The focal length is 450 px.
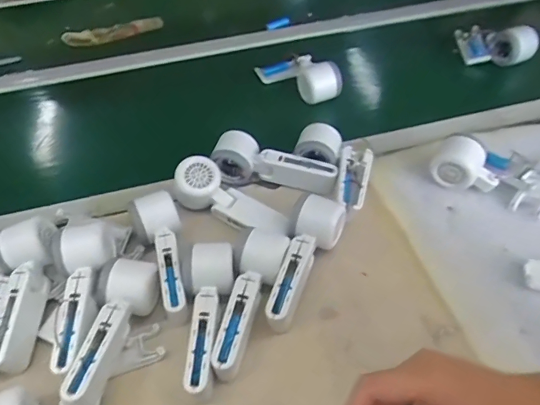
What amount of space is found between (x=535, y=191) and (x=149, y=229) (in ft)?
1.590

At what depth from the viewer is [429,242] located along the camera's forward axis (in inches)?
22.10

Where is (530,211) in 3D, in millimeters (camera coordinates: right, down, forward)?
(325, 11, 580)

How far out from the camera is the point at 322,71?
0.702 m

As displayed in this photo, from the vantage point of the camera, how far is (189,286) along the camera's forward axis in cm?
49.8

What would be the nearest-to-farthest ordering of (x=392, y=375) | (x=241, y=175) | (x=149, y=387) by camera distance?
1. (x=392, y=375)
2. (x=149, y=387)
3. (x=241, y=175)

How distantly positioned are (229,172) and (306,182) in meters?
0.106

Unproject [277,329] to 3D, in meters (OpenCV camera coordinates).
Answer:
(0.008, 0.136, 0.486)

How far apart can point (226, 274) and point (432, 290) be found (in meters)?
0.234

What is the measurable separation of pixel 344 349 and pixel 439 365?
0.151 meters

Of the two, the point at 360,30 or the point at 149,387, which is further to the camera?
the point at 360,30

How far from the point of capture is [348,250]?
553mm

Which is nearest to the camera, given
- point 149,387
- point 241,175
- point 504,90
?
point 149,387

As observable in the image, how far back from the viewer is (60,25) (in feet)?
3.660

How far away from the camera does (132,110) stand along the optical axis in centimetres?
98.2

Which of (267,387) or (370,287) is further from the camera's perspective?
(370,287)

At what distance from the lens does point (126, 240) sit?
558mm

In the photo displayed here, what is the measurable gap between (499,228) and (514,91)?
0.491m

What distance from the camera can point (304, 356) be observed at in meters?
0.466

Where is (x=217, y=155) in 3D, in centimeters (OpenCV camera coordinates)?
(-7.0, -6.3, 60.0)

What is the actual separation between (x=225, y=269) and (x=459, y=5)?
84.1 cm

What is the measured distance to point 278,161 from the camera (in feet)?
1.967

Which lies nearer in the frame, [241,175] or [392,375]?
[392,375]
